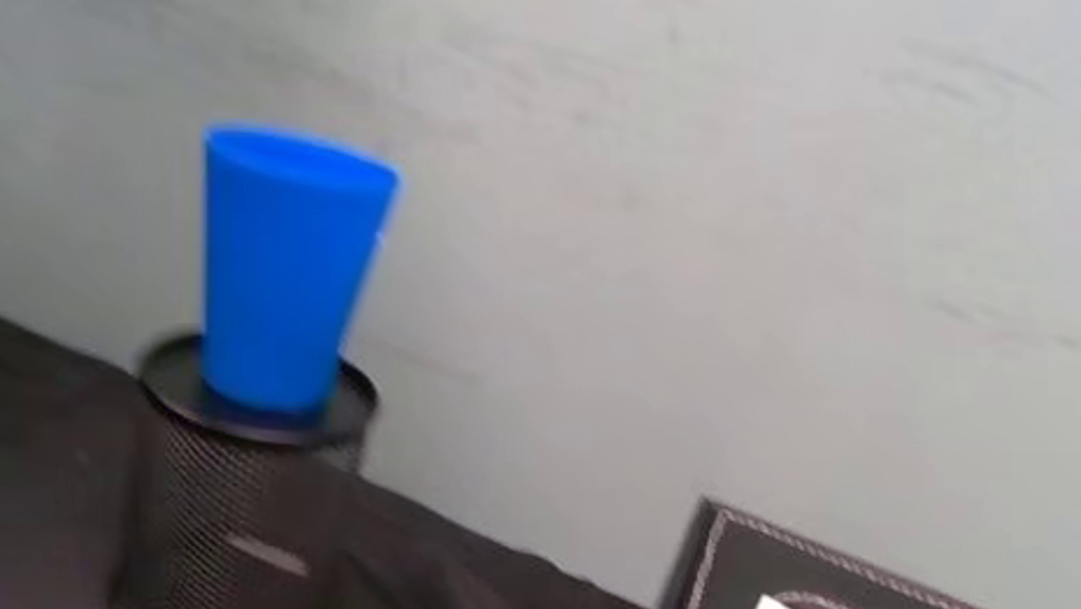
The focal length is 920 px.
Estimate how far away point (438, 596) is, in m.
0.40
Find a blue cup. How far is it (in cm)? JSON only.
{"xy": [296, 203], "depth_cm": 26.9}
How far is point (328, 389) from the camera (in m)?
0.32
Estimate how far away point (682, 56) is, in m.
0.63
